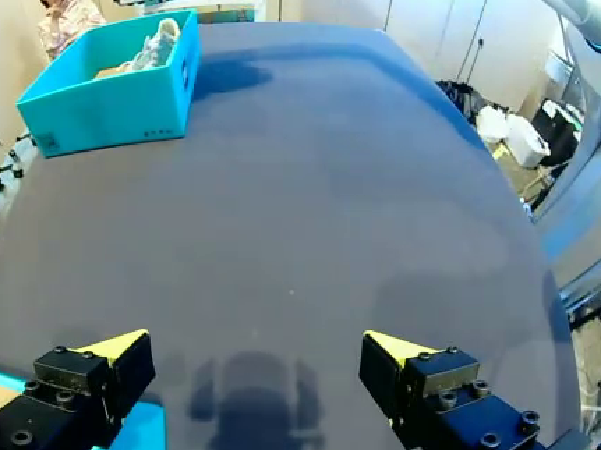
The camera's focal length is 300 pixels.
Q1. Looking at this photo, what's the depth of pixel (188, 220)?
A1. Close to 368 mm.

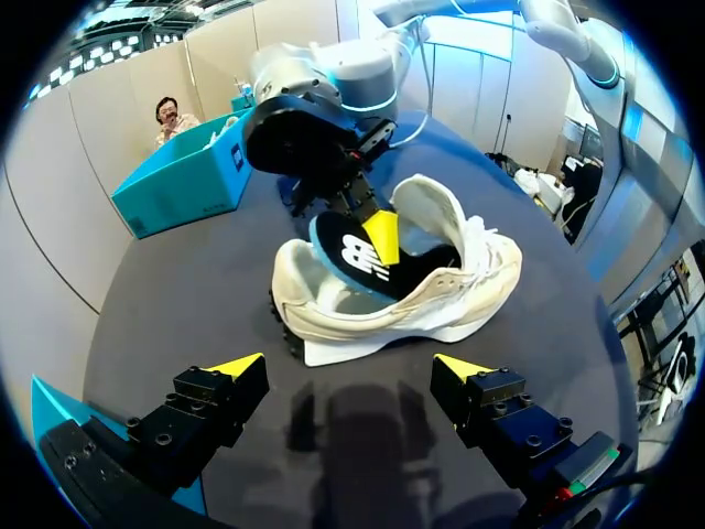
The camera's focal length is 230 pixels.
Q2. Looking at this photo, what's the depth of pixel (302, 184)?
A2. Close to 210 mm.

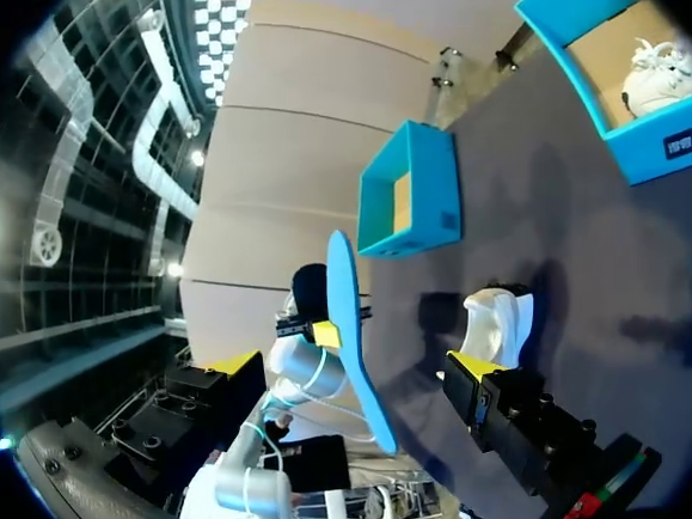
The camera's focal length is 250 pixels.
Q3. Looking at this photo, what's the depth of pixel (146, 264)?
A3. Close to 4502 mm.

